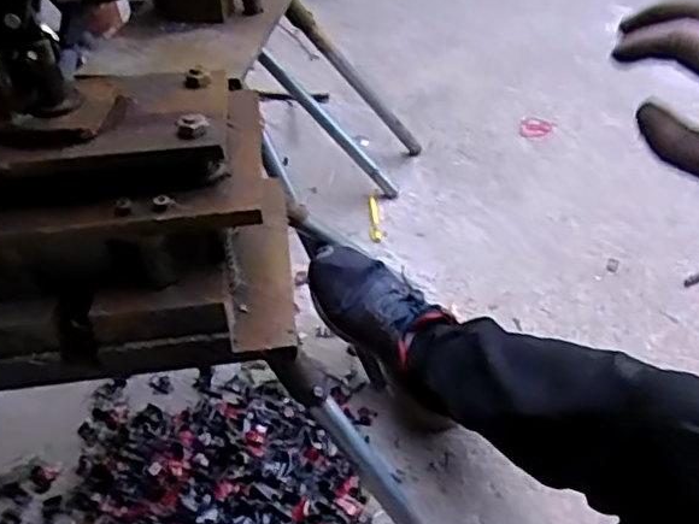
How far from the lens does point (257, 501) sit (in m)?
0.862

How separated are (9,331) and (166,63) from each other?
44.6 centimetres

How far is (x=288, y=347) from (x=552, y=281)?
622 millimetres

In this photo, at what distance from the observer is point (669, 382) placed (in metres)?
0.535

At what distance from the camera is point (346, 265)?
931 millimetres

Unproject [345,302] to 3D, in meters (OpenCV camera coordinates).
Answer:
(-0.005, 0.051, 0.920)

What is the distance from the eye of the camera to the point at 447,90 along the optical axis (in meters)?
1.654

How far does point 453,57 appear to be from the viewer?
1783mm

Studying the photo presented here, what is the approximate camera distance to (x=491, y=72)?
5.663 feet

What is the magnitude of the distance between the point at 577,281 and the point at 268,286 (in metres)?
0.618

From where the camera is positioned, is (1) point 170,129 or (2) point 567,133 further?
(2) point 567,133

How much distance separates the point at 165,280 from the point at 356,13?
1.561 metres

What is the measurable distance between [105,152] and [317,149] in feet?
3.074

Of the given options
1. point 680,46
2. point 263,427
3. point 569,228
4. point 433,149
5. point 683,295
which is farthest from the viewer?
point 433,149

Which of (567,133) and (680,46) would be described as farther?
(567,133)

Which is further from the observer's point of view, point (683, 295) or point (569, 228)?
point (569, 228)

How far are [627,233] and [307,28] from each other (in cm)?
63.3

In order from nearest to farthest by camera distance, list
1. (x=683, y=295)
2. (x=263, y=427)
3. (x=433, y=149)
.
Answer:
1. (x=263, y=427)
2. (x=683, y=295)
3. (x=433, y=149)

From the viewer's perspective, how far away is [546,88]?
1666mm

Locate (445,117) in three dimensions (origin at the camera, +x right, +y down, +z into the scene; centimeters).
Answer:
(20.6, -31.0, 155.1)

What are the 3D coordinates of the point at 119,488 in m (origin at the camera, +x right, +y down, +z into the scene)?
(-0.269, 0.266, 0.889)

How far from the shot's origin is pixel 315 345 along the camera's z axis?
1073 millimetres

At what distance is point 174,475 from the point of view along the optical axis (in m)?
0.889
